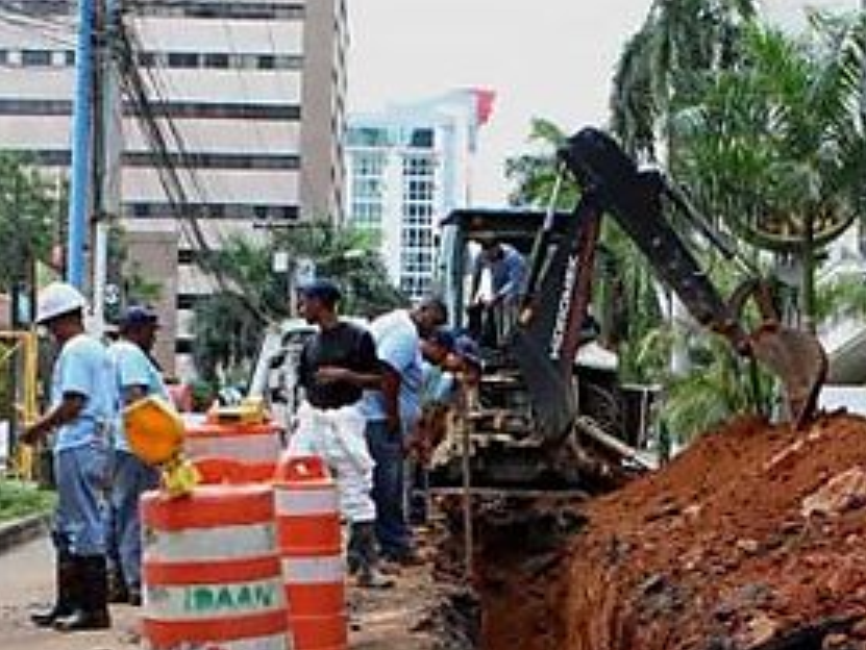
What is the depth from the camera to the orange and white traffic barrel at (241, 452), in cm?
716.0
